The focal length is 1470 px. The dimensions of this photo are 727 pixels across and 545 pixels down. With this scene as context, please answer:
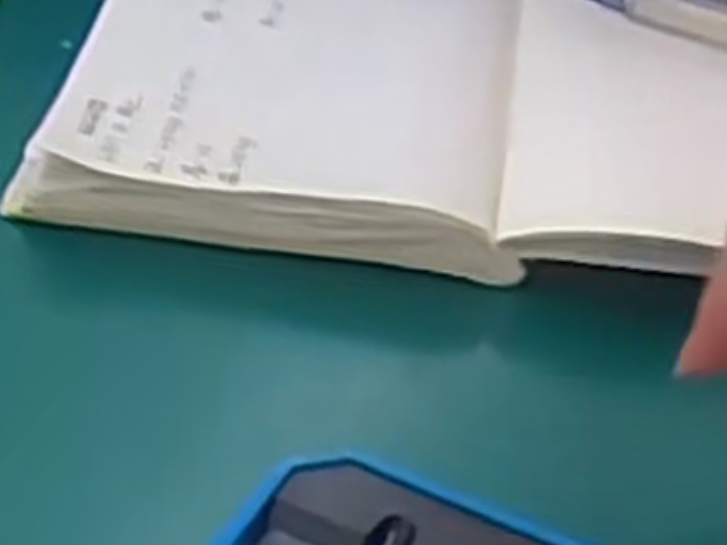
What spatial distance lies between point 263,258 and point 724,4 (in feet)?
0.56

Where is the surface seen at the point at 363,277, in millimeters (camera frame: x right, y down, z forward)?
(0, 1, 372)

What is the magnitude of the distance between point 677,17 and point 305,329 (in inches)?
6.36

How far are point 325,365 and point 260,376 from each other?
0.02 meters

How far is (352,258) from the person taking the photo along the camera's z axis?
371 millimetres

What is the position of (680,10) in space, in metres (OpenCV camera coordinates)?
(0.097, -0.080, 0.448)

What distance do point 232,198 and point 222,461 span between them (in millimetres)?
68

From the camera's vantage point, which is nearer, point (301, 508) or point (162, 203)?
point (301, 508)

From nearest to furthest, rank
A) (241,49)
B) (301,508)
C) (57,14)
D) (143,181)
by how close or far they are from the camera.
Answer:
1. (301,508)
2. (143,181)
3. (241,49)
4. (57,14)

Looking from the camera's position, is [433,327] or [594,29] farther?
[594,29]

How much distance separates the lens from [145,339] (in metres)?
0.38

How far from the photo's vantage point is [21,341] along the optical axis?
1.224 ft

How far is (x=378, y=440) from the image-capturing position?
379mm

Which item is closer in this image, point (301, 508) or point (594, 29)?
point (301, 508)

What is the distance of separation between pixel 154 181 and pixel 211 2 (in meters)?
0.09

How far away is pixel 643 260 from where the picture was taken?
35.9cm

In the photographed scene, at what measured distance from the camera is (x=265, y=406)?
0.38 meters

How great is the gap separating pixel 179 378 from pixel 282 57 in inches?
4.19

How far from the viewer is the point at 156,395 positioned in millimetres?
378

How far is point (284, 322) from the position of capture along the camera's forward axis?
0.38 m

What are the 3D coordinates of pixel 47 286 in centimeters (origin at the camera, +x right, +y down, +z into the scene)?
(-8.0, 0.4, 37.5)

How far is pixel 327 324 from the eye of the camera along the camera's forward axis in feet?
1.23

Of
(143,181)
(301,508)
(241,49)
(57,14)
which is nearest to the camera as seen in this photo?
(301,508)
